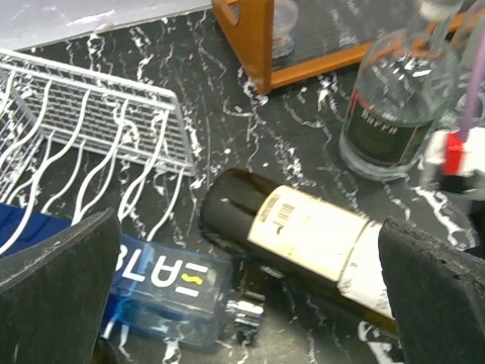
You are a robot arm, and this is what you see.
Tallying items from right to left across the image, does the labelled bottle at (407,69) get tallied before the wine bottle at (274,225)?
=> yes
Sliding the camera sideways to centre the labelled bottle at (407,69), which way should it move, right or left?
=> right
